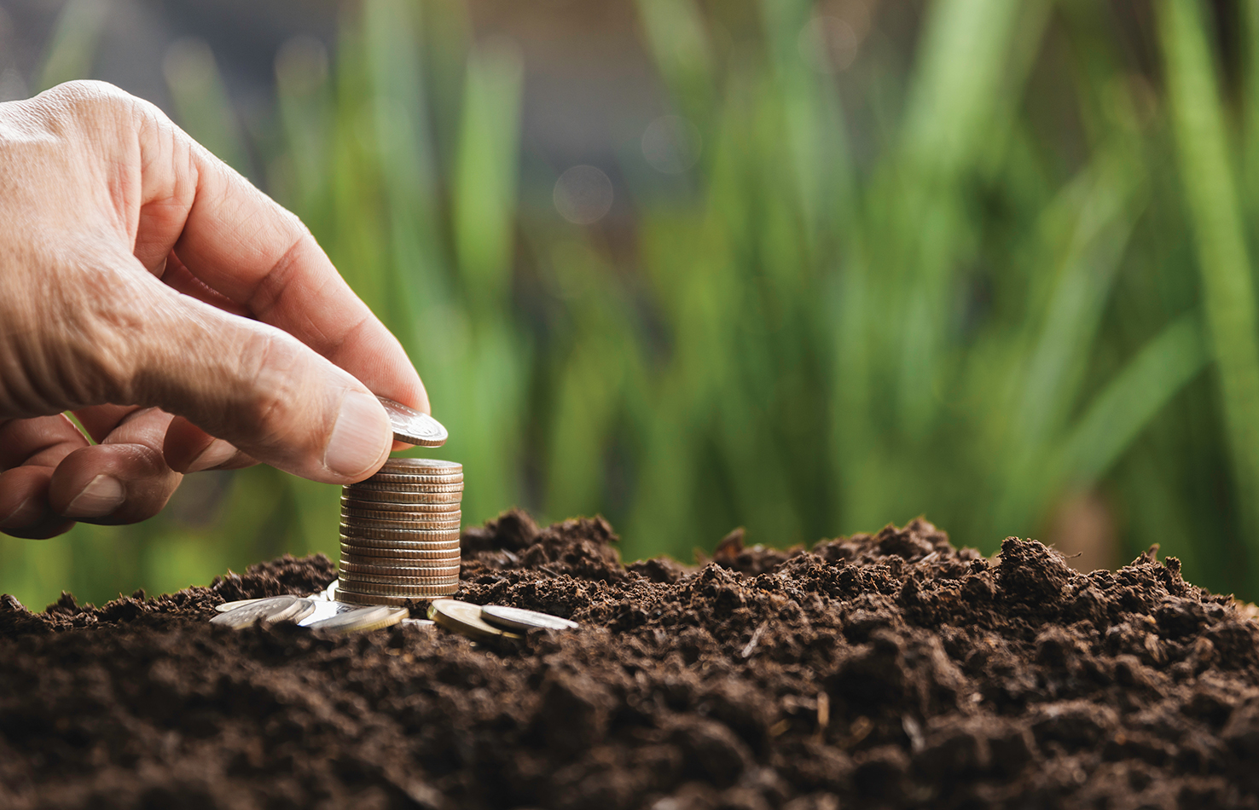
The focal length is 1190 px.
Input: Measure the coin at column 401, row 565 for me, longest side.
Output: 25 mm
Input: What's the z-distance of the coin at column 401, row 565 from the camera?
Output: 249 mm
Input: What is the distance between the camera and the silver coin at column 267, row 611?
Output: 231 mm
